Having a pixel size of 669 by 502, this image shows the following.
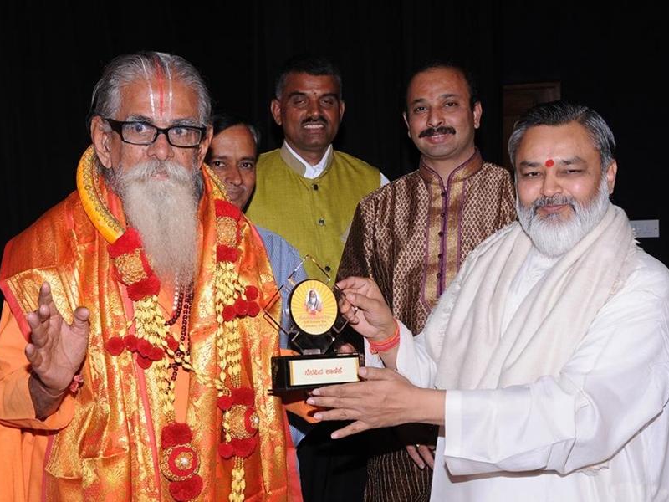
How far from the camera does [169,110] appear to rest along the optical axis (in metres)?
2.30

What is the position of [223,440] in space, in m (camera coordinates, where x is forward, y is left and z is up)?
(2.32, 0.32, -0.55)

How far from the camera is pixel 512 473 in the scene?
7.65ft

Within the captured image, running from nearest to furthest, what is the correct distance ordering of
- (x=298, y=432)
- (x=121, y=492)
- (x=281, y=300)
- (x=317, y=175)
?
(x=121, y=492), (x=281, y=300), (x=298, y=432), (x=317, y=175)

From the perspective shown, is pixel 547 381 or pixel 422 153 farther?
pixel 422 153

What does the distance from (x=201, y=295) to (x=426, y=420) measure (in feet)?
2.40

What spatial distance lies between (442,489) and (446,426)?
1.60 ft

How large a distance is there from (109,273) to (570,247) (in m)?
1.37

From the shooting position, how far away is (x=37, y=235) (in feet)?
7.38

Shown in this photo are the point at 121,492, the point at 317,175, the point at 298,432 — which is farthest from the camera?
the point at 317,175

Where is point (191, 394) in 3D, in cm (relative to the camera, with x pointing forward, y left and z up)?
(223, 40, -40)

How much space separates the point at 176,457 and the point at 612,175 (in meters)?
1.57

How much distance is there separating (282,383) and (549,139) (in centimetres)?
110

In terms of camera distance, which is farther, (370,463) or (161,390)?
(370,463)

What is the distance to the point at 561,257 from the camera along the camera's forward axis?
8.13 feet

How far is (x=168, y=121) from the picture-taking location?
231 centimetres

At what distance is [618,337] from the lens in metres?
2.20

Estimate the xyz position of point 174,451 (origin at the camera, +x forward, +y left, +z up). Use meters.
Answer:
(2.14, 0.43, -0.53)

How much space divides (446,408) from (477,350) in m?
0.36

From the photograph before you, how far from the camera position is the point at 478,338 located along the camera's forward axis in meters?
2.49

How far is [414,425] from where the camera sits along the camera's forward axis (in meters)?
3.35

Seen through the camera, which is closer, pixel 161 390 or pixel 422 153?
pixel 161 390

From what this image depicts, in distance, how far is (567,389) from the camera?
7.05 feet
